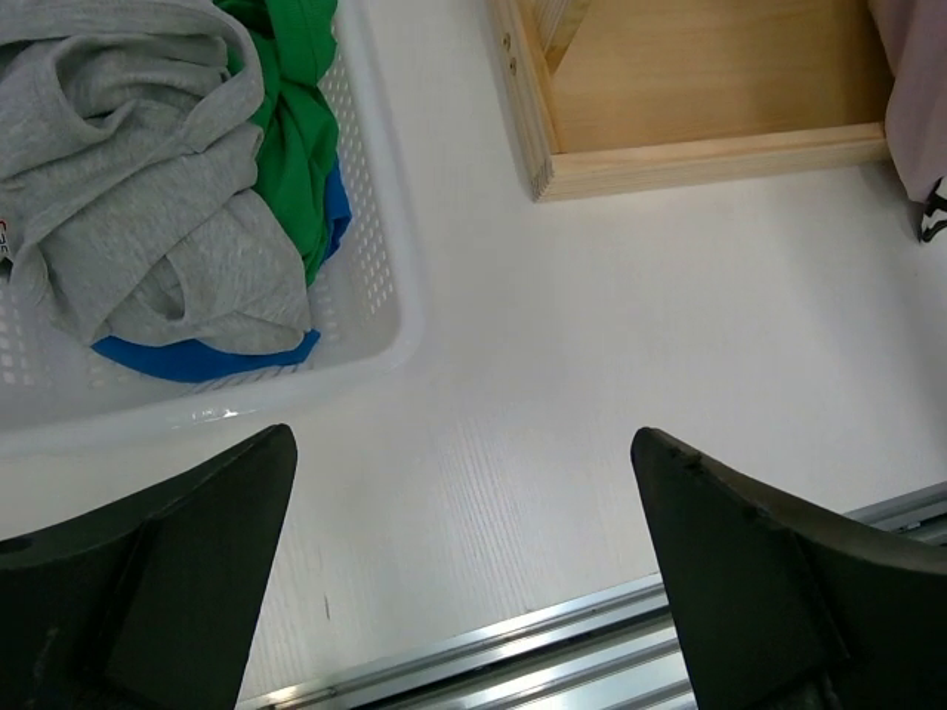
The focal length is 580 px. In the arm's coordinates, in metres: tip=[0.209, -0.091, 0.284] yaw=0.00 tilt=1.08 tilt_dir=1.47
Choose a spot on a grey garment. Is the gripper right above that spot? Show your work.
Grey garment: at (142, 237)
Spot straight below the gripper: (394, 462)
Offset right in the picture: about -0.137 m
Offset up in the picture: about 0.103 m
Picture right, in the arm's axes = (cos(yaw), sin(yaw)) = (cos(0.00), sin(0.00)) = (1.000, 0.000)
Picture up, in the arm's axes = (-sin(yaw), cos(yaw)) = (0.000, 1.000)
Move = offset right * picture right + offset up * picture up = -0.137 * (1.000, 0.000) + 0.103 * (0.000, 1.000) = (-0.137, 0.103) m
Target = tip + move = (0.209, -0.091) + (-0.137, 0.103) = (0.072, 0.012) m
Distance to move = sqrt((-0.137)^2 + 0.103^2) = 0.171 m
Lined up (within 0.02 m)? 0.171 >= 0.02, so no
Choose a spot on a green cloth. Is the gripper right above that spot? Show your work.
Green cloth: at (290, 30)
Spot straight below the gripper: (394, 462)
Offset right in the picture: about -0.081 m
Offset up in the picture: about 0.253 m
Picture right, in the arm's axes = (cos(yaw), sin(yaw)) = (cos(0.00), sin(0.00)) = (1.000, 0.000)
Picture up, in the arm's axes = (-sin(yaw), cos(yaw)) = (0.000, 1.000)
Move = offset right * picture right + offset up * picture up = -0.081 * (1.000, 0.000) + 0.253 * (0.000, 1.000) = (-0.081, 0.253) m
Target = tip + move = (0.209, -0.091) + (-0.081, 0.253) = (0.128, 0.162) m
Distance to move = sqrt((-0.081)^2 + 0.253^2) = 0.266 m
Lined up (within 0.02 m)? 0.266 >= 0.02, so no
